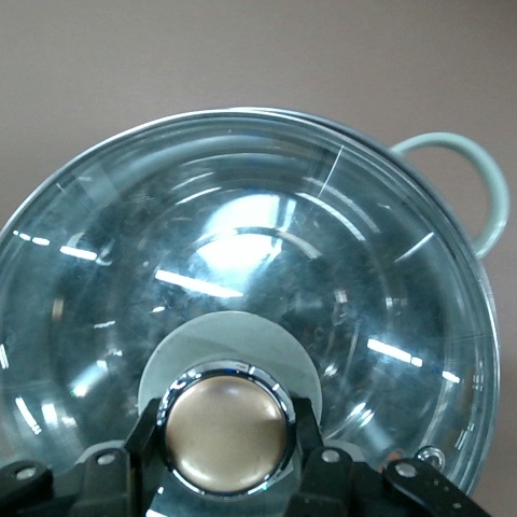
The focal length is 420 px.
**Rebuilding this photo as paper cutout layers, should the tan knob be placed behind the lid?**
No

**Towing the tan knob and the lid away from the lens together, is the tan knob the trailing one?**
Yes

